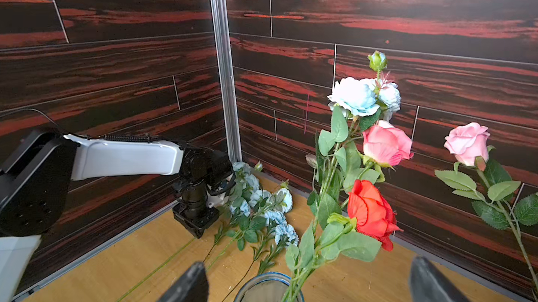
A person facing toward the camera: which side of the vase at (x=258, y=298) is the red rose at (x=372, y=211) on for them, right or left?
left

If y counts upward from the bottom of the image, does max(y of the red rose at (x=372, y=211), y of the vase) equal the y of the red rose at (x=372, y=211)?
yes

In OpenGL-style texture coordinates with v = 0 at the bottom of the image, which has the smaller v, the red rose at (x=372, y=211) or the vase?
the vase

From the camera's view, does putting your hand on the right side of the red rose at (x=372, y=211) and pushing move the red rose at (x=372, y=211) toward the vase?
yes

